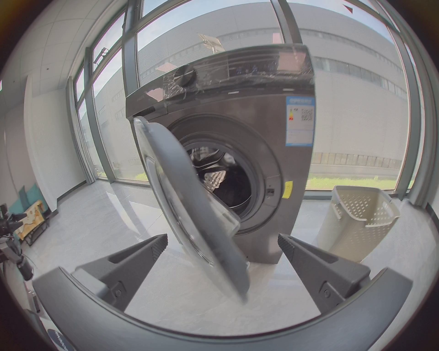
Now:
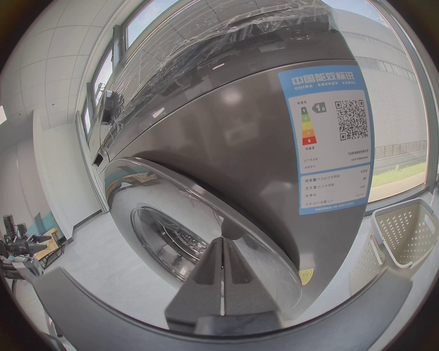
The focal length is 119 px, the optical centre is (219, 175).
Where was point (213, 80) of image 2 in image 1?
[266, 92]
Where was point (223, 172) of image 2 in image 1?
[261, 125]
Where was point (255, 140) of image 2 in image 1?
[275, 116]
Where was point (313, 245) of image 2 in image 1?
[292, 163]
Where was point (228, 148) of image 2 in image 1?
[265, 116]
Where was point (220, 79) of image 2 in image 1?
[268, 93]
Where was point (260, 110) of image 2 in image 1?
[278, 107]
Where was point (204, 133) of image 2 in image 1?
[257, 109]
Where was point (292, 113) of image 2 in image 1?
[288, 110]
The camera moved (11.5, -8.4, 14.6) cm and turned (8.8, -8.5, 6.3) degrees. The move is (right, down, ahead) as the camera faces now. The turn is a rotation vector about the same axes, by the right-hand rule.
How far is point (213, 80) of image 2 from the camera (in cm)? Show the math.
Same point in image 1: (266, 92)
Lens distortion: too large to triangulate
Depth ~ 7.2 cm
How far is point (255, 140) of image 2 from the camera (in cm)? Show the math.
Same point in image 1: (275, 116)
Lens distortion: too large to triangulate
Depth ~ 8.0 cm
